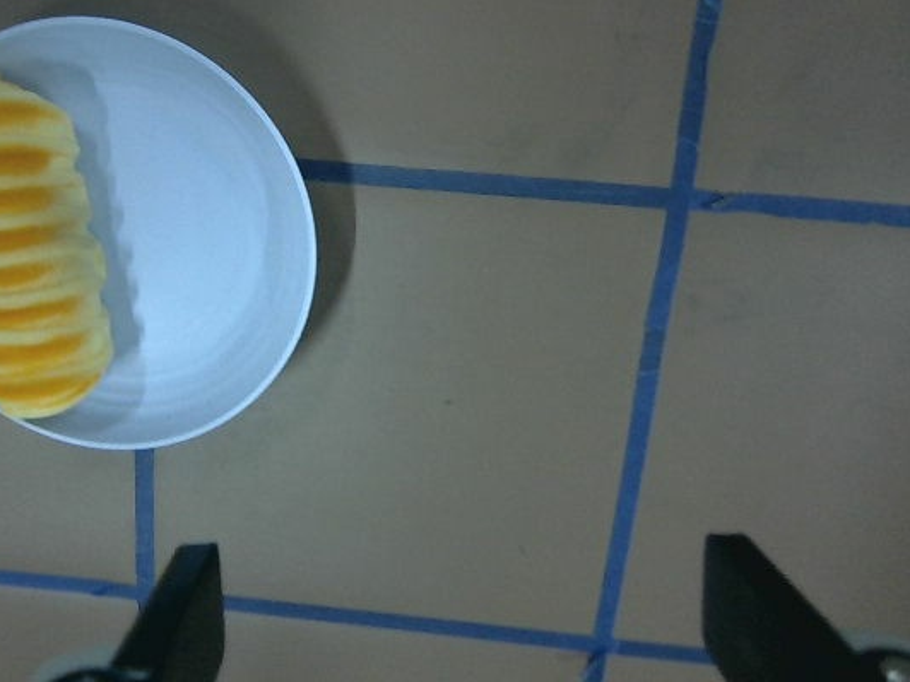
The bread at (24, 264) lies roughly 26.2 cm from the fingertips.
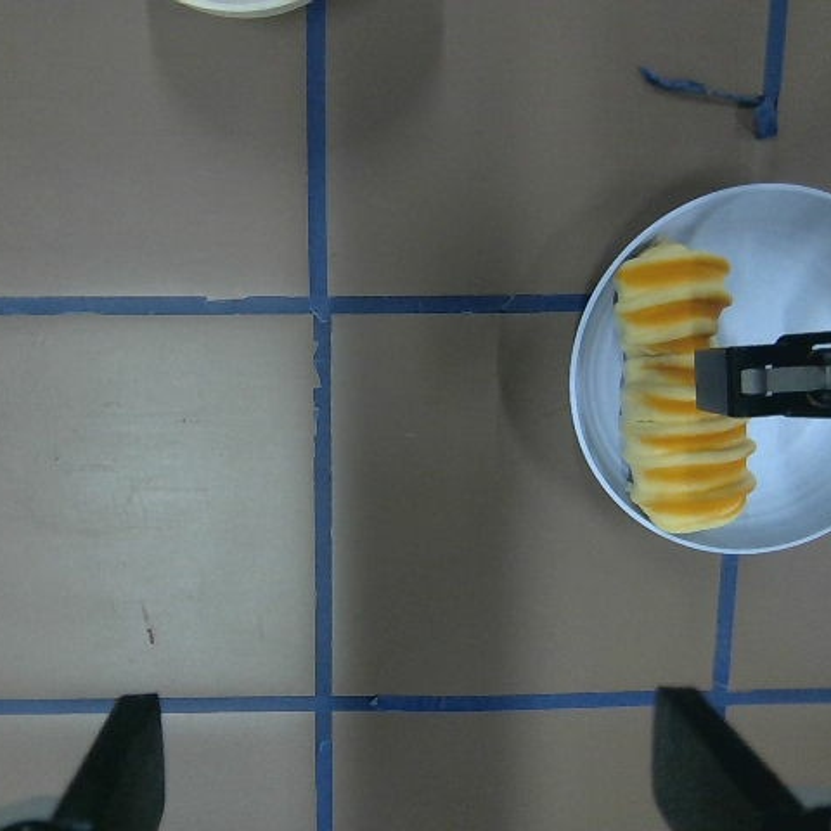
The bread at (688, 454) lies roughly 30.8 cm from the fingertips.
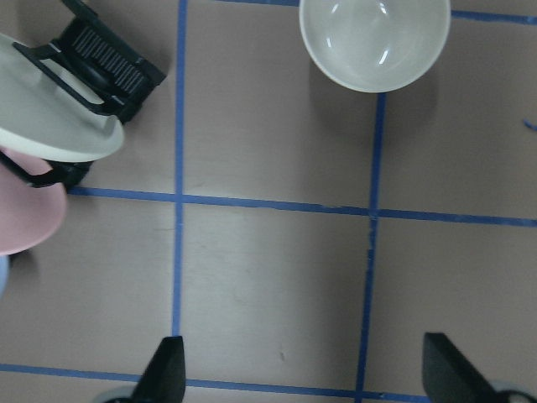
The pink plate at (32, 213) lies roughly 37.5 cm from the fingertips.
